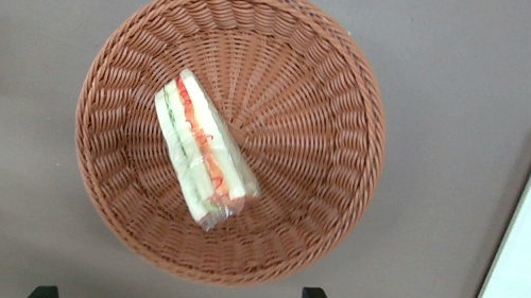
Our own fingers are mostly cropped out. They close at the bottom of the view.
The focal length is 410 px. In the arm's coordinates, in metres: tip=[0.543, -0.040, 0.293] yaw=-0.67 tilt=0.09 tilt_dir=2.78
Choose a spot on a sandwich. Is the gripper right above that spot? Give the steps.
Sandwich: at (203, 151)
Where the gripper would land: (214, 187)
Error right in the image ≈ -0.010 m
Error up in the image ≈ 0.025 m
Image right, in the arm's axes = (cos(yaw), sin(yaw)) = (cos(-0.67), sin(-0.67)) = (0.784, -0.621)
Image up, in the arm's axes = (-sin(yaw), cos(yaw)) = (0.621, 0.784)
Move = error right × image right + error up × image up = -0.010 × (0.784, -0.621) + 0.025 × (0.621, 0.784) = (0.008, 0.026) m
Target = tip + move = (0.543, -0.040) + (0.008, 0.026) = (0.551, -0.014) m
Distance to move = √(0.008² + 0.026²) = 0.027 m
Lined up (within 0.02 m)? 0.027 ≥ 0.02, so no
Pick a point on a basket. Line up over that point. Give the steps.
Basket: at (328, 92)
Where the gripper would land: (214, 187)
Error right in the image ≈ 0.107 m
Error up in the image ≈ 0.069 m
Image right, in the arm's axes = (cos(yaw), sin(yaw)) = (cos(-0.67), sin(-0.67)) = (0.784, -0.621)
Image up, in the arm's axes = (-sin(yaw), cos(yaw)) = (0.621, 0.784)
Move = error right × image right + error up × image up = 0.107 × (0.784, -0.621) + 0.069 × (0.621, 0.784) = (0.127, -0.012) m
Target = tip + move = (0.543, -0.040) + (0.127, -0.012) = (0.670, -0.052) m
Distance to move = √(0.127² + (-0.012)²) = 0.128 m
Lined up to begin with (within 0.02 m)? 0.128 ≥ 0.02, so no
